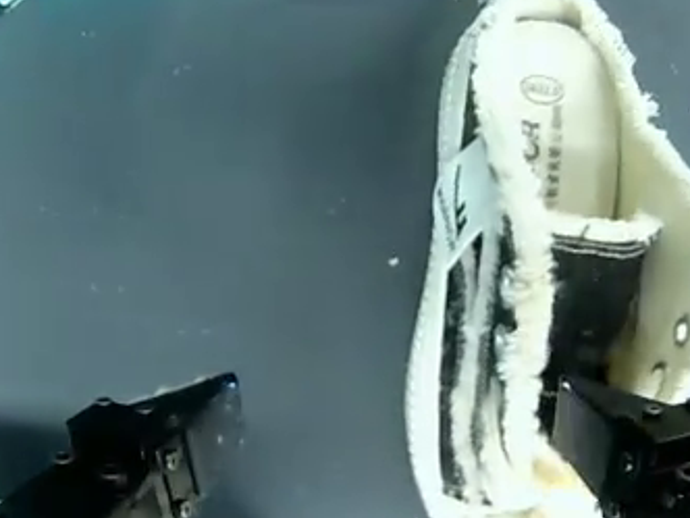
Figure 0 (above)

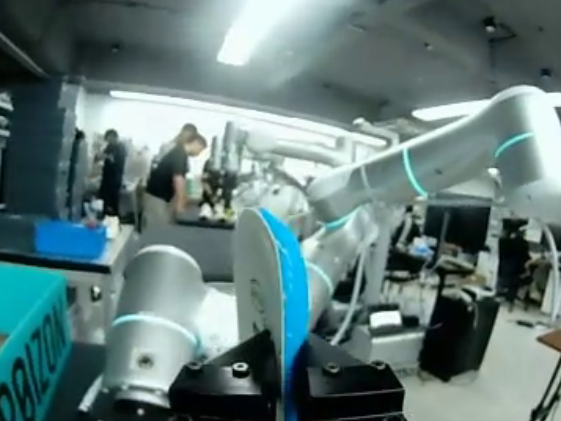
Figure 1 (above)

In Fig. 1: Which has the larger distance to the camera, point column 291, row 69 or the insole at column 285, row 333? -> Point column 291, row 69.
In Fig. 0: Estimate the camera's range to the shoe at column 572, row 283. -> About 12.3 centimetres.
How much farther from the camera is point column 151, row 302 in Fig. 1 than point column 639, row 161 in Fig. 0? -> 21.6 centimetres.
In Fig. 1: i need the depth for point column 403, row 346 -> About 185.8 centimetres.
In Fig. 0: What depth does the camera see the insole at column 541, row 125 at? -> About 15.7 centimetres.
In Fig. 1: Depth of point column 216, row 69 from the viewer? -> About 437.7 centimetres.
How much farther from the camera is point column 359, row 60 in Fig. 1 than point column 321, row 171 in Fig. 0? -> 338.4 centimetres.
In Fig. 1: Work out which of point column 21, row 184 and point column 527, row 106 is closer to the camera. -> Point column 527, row 106.
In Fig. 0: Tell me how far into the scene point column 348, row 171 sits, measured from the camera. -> About 19.5 centimetres.
